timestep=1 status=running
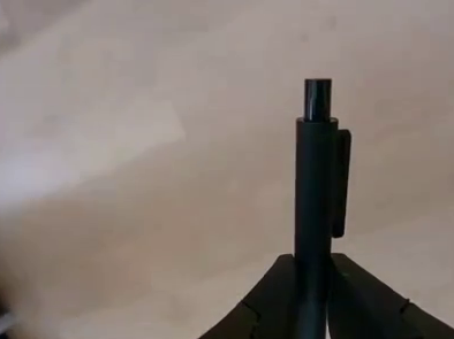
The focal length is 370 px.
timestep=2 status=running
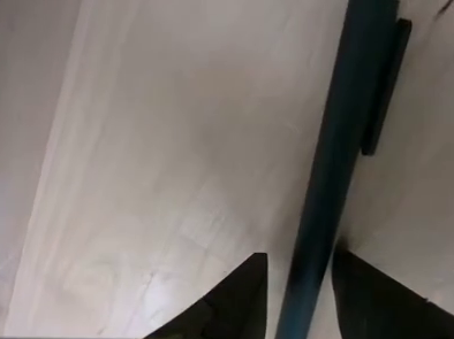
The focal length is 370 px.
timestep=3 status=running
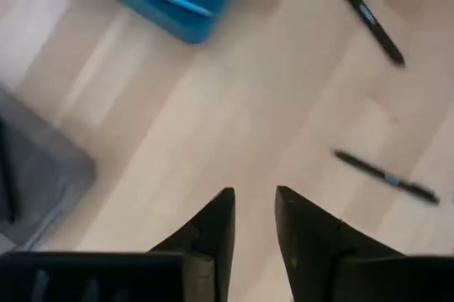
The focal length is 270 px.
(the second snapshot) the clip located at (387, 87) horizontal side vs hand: right
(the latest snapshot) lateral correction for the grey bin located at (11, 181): 9 inches left
